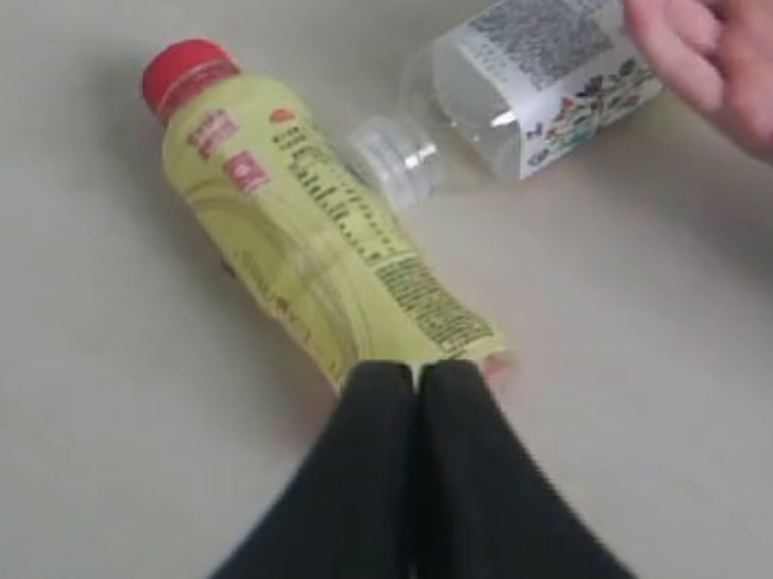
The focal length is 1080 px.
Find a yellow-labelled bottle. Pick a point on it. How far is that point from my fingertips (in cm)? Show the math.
Where the fingertips would meet: at (422, 444), depth ≈ 12.0 cm
Yellow-labelled bottle: at (317, 240), depth ≈ 38.9 cm
Ahead = object depth − fingertip depth = 38.9 − 12.0 = 26.9 cm
Right of the fingertips ≈ -3.4 cm
Down from the fingertips ≈ 0.2 cm
Straight-line distance = √(ahead² + right² + down²) = √(26.9² + (-3.4)² + 0.2²) = 27.1 cm
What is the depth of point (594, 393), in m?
0.419
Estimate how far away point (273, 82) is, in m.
0.441
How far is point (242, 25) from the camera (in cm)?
53.3
